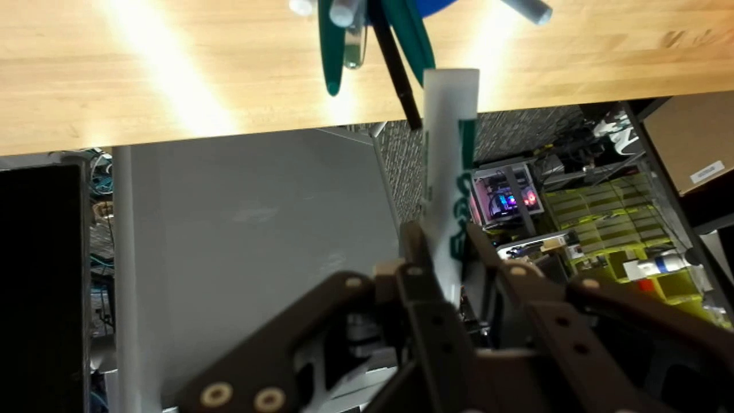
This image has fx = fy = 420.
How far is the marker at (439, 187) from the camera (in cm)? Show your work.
Physical span ~ 1.6 cm
Opposite edges: (423, 187), (470, 188)
Apparent span = sqrt((470 - 423)**2 + (188 - 187)**2) = 47 px
Distance = focal length * physical span / apparent span = 420 * 1.6 / 47 = 14.3 cm
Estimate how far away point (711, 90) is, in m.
0.598
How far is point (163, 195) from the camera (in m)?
1.082
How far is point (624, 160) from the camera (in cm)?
334.0
